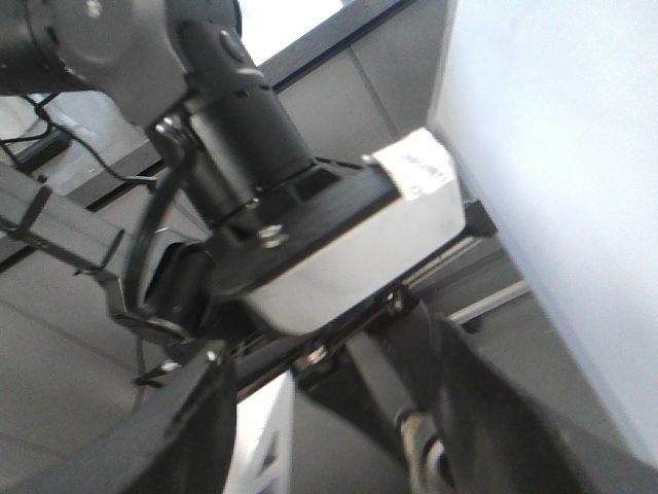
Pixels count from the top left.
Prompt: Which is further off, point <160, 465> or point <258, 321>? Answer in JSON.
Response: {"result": "point <258, 321>"}

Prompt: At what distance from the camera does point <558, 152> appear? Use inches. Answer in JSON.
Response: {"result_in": 18.5}

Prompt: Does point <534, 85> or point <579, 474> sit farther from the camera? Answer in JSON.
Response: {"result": "point <534, 85>"}

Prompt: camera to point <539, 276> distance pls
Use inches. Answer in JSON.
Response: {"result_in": 21.0}

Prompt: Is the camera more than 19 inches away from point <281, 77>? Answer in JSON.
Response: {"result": true}

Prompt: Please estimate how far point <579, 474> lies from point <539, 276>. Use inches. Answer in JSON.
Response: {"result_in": 20.1}

